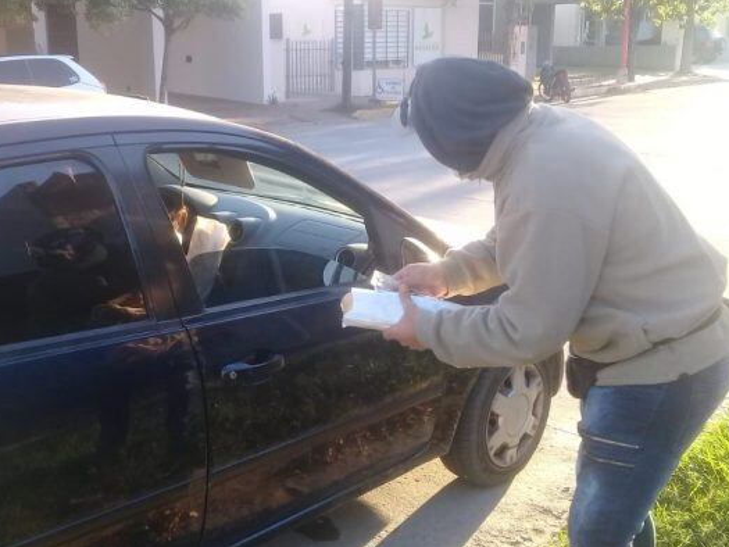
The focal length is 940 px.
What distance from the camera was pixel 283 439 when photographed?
2894 mm

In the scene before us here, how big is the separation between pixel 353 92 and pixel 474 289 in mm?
23642

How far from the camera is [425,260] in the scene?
10.5ft

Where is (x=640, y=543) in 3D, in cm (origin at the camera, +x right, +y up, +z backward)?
(74, -73, -257)

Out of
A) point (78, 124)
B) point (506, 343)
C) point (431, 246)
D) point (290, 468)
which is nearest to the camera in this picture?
point (506, 343)

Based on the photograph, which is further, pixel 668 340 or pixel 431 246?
pixel 431 246

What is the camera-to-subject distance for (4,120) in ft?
7.91

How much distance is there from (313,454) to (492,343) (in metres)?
1.11

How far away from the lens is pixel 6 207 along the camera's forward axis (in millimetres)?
2363

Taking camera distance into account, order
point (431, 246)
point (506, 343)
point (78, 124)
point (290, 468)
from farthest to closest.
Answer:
point (431, 246) > point (290, 468) > point (78, 124) > point (506, 343)

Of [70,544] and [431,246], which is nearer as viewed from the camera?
[70,544]

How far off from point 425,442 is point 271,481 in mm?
750

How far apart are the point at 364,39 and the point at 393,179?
15.4 meters

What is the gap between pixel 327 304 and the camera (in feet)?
9.96

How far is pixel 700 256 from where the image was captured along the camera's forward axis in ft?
7.12

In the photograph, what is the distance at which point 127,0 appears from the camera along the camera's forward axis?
18215 millimetres

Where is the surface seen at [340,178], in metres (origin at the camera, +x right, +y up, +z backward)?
(-0.08, 0.32, -3.21)

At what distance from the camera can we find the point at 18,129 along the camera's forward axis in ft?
7.78

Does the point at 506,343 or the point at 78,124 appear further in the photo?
the point at 78,124

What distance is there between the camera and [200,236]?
121 inches

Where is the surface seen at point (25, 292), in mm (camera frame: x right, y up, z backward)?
(-861, -48, -2367)

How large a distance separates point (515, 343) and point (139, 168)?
1.17 metres

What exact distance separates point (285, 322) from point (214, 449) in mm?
454
